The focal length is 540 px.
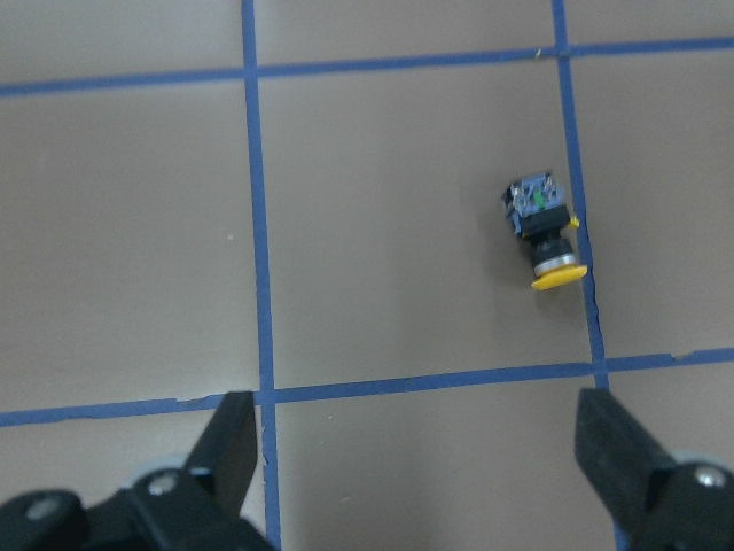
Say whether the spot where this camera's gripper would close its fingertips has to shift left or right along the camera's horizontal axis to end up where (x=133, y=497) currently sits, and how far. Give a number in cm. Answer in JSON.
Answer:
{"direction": "left", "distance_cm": 5.5}

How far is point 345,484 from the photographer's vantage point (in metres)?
0.371

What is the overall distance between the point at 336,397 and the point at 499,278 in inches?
5.76

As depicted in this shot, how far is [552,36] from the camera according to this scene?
42.1 cm

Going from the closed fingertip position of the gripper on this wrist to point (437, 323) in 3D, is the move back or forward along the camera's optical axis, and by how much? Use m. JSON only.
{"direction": "forward", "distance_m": 0.230}

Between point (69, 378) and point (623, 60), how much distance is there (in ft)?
1.565

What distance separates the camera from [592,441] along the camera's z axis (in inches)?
5.27

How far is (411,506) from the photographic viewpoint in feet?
1.215

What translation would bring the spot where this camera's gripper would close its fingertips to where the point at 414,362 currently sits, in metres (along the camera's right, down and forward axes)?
(0.016, 0.025, 0.225)

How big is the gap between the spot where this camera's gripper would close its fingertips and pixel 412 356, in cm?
22.7

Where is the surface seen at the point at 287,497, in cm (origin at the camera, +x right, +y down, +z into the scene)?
(-6.1, 15.4, 36.9)

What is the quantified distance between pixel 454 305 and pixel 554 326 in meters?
0.074

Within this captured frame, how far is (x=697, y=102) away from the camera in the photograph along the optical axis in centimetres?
41.7

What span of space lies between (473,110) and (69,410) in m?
0.364

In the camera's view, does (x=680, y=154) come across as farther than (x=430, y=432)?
Yes

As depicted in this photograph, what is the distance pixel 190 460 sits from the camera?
110mm

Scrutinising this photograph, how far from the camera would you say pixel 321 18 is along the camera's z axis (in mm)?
417

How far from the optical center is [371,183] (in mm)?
401

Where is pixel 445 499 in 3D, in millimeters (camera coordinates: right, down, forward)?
(48, 157, 372)

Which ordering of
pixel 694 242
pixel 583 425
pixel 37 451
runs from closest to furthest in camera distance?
pixel 583 425
pixel 37 451
pixel 694 242

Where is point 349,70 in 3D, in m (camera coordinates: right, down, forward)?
(-0.021, -0.156, 0.412)

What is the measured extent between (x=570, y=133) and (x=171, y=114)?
0.303 m

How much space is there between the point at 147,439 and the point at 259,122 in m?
0.242

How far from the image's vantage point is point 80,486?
366 millimetres

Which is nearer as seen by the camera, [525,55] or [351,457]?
[351,457]

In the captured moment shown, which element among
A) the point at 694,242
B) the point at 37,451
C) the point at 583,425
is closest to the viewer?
the point at 583,425

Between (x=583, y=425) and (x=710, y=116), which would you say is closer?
(x=583, y=425)
